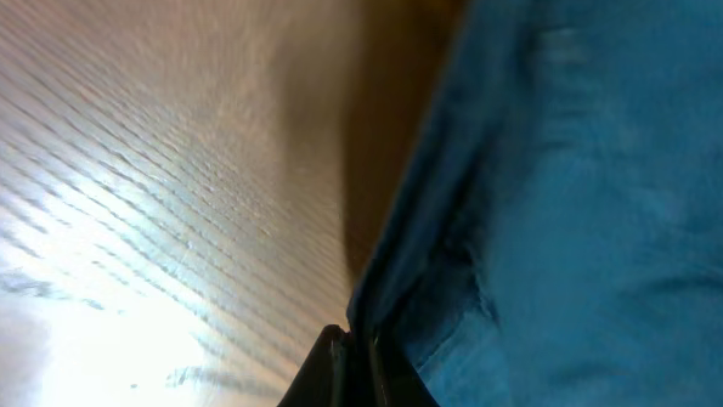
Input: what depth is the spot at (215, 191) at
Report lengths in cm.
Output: 17.2 cm
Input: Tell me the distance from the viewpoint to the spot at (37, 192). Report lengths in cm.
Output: 15.1 cm
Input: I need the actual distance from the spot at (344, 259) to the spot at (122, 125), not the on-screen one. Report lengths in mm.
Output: 113 mm
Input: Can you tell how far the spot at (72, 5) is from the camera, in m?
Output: 0.143 m
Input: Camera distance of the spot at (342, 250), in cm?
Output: 19.5 cm
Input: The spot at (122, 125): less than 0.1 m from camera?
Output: no
